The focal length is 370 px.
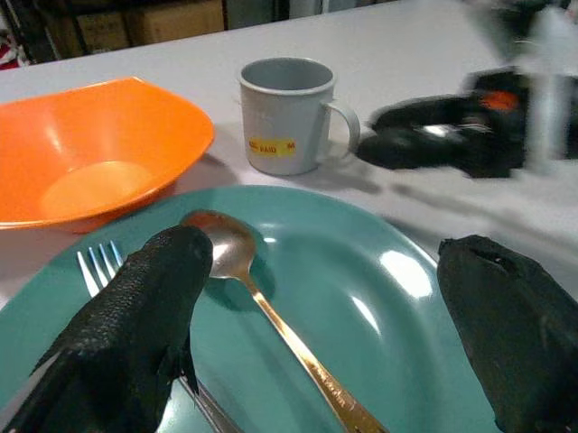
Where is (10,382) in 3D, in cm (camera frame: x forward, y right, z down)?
(15.2, -11.8, 6.9)

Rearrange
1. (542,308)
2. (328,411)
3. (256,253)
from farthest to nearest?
1. (256,253)
2. (328,411)
3. (542,308)

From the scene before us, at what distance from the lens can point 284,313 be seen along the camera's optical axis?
0.656ft

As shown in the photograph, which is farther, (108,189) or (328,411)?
(108,189)

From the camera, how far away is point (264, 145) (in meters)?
0.29

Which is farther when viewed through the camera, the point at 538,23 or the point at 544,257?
the point at 544,257

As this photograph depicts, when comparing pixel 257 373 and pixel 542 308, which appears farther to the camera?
pixel 257 373

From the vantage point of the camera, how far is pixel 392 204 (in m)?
0.28

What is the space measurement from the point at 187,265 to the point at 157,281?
12mm

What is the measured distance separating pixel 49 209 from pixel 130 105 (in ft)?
0.36

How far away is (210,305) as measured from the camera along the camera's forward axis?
20.1 centimetres

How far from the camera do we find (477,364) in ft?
0.27

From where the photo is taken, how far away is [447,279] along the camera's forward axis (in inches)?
3.79

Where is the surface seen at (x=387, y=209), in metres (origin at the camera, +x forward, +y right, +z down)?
(0.271, 0.069, -0.005)

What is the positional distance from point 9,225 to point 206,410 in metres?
0.13

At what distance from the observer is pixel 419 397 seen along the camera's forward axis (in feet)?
0.54

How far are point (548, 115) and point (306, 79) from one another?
0.19 m

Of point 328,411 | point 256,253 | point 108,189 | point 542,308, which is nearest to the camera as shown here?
point 542,308

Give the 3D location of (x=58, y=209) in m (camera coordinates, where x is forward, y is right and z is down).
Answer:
(0.271, -0.175, -0.005)

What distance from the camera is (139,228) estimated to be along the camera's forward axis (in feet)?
0.70

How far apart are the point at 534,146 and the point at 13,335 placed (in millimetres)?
263

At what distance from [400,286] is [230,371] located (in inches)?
3.86

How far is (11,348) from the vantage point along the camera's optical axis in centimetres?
16.1
